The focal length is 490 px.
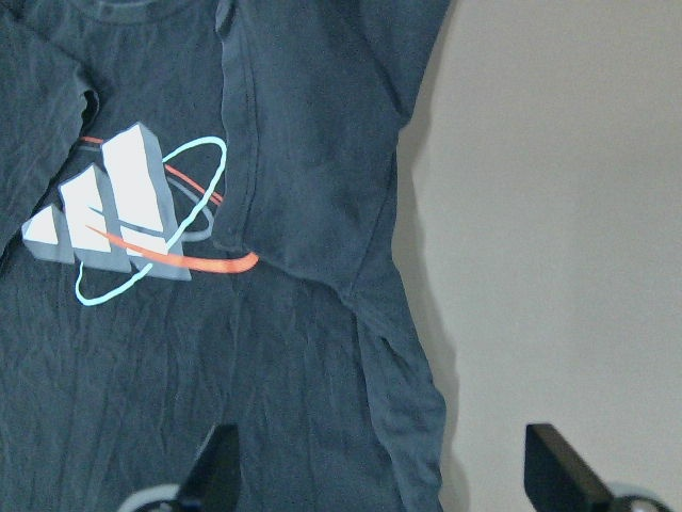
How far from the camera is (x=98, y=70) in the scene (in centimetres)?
39.4

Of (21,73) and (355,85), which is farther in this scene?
(21,73)

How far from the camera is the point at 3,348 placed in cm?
40.8

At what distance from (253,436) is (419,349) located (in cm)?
12.1

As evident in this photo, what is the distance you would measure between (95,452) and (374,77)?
1.066 feet

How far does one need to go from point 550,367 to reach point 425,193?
4.90 inches

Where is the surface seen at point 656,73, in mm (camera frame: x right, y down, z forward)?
(184, -106, 286)

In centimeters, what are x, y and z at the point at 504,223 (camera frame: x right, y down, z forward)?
(9.6, -1.8, 29.2)

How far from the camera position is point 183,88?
371 mm

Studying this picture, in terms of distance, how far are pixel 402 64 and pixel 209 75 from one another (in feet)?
0.476

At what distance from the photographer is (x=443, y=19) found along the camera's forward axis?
1.047ft

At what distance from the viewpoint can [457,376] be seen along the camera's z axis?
28.5 cm

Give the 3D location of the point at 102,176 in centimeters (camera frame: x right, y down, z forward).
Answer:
(-18.8, -6.1, 38.7)

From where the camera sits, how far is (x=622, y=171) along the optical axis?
10.98 inches

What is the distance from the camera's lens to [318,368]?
0.310 m

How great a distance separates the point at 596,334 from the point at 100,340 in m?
0.339

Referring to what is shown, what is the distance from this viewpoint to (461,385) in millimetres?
283

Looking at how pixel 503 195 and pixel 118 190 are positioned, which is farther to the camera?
pixel 118 190

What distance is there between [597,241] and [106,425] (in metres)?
0.347

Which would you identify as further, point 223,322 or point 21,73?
point 21,73

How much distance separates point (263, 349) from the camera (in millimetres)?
321
